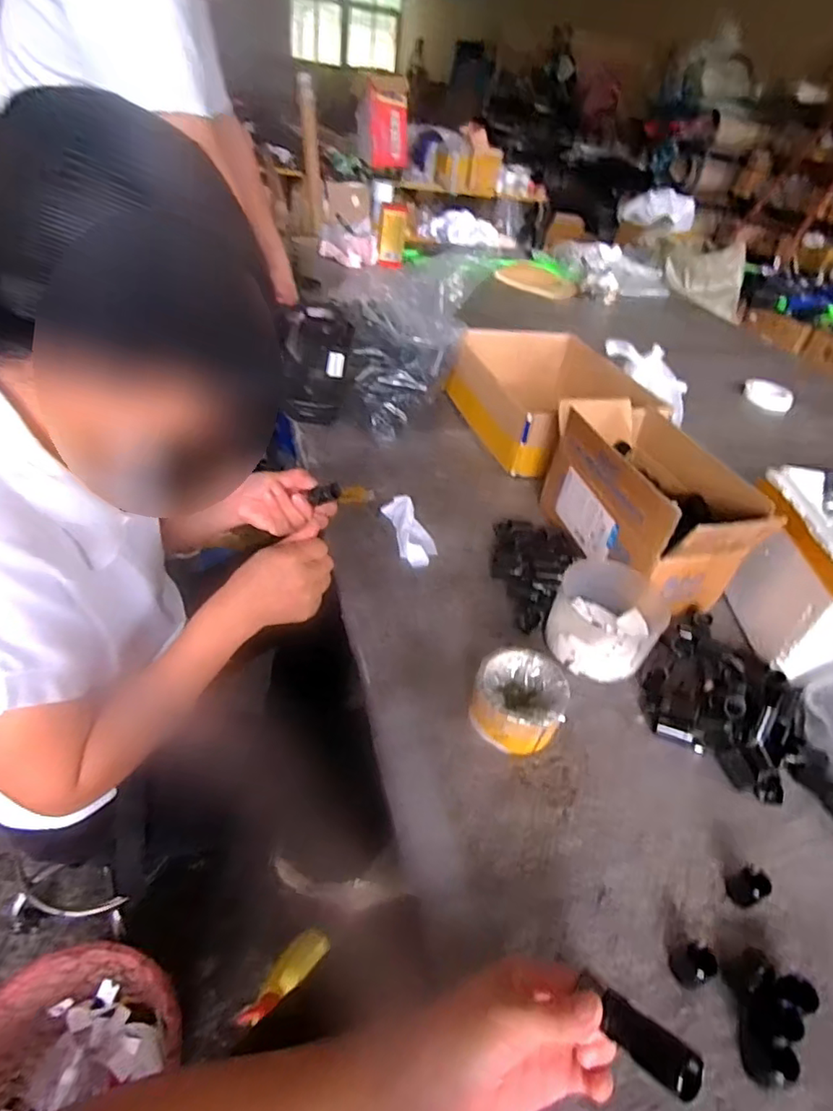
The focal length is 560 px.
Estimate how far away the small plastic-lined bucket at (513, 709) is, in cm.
54.2
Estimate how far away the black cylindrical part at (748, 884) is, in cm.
44.9
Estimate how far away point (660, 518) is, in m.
0.660
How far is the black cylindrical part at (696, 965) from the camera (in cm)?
39.9
